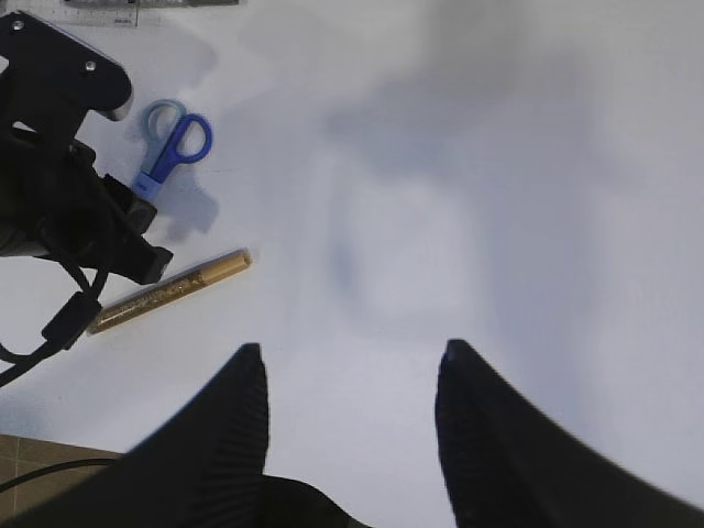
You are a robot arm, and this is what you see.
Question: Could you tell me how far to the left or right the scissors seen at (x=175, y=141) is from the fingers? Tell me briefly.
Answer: Roughly 4.6in to the left.

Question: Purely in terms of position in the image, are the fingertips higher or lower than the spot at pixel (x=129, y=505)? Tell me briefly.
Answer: The fingertips are higher in the image.

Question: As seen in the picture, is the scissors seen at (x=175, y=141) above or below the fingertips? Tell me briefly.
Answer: In the picture, the scissors seen at (x=175, y=141) is above the fingertips.

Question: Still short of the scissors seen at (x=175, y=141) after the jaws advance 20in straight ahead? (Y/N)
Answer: N

